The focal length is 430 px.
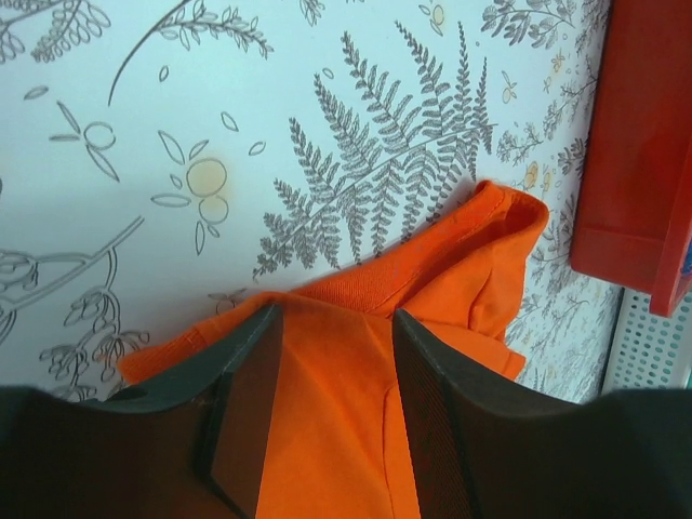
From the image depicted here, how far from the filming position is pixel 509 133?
9.53 inches

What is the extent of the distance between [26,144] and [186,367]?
0.063 meters

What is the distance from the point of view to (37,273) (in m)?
0.103

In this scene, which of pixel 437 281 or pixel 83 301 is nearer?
pixel 83 301

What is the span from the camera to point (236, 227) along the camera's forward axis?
0.450ft

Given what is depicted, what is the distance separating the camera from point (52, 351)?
0.358ft

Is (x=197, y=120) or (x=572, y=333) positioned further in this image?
(x=572, y=333)

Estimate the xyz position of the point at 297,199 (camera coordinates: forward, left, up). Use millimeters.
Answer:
(152, 14, 23)

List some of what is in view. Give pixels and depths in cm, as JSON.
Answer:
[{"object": "tray", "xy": [638, 141], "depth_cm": 29.5}]

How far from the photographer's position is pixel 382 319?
0.584 feet

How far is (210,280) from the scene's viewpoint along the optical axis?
5.34 inches

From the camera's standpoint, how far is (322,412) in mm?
168

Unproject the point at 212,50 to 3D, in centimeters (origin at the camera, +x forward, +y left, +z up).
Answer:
(11.8, 3.5, 6.0)

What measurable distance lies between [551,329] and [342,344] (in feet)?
0.936

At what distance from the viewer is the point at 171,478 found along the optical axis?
0.059 m

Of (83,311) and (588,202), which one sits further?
(588,202)

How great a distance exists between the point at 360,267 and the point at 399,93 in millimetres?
73

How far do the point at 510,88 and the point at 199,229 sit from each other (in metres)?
0.191
